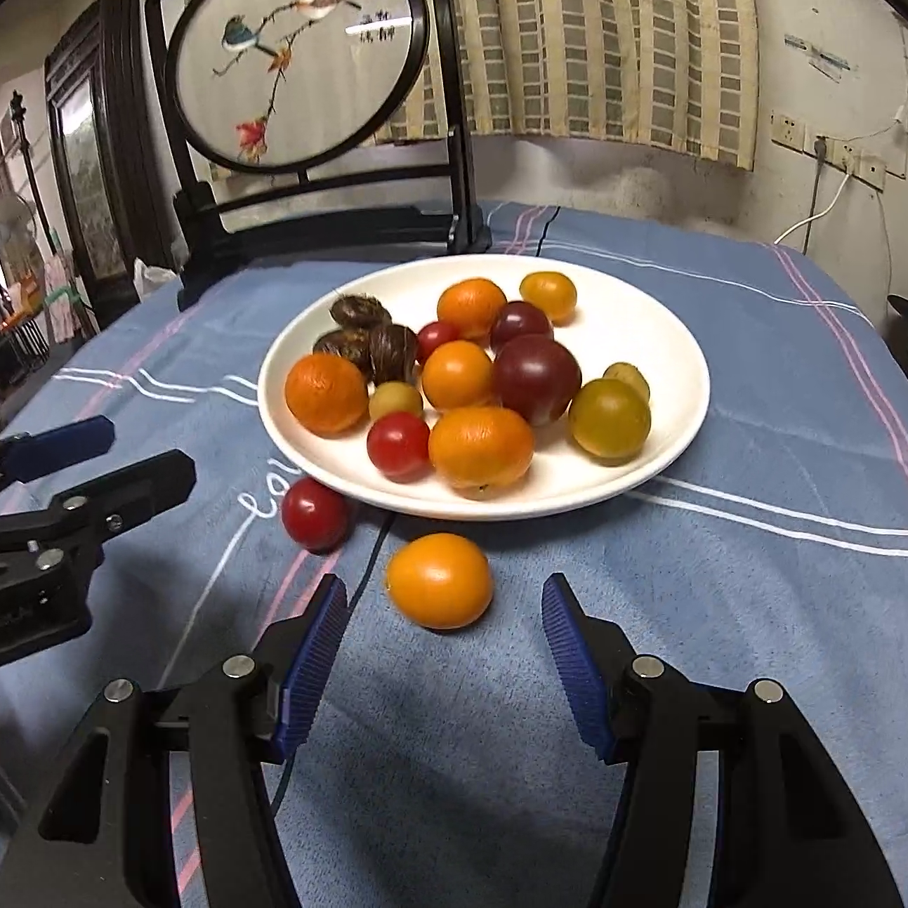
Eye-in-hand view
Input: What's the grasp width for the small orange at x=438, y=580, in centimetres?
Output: about 3.8 cm
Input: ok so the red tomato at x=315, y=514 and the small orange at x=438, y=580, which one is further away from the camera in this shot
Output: the red tomato
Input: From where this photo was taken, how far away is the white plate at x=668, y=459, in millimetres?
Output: about 159 mm
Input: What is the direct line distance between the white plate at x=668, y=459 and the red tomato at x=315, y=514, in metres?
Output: about 0.147 m
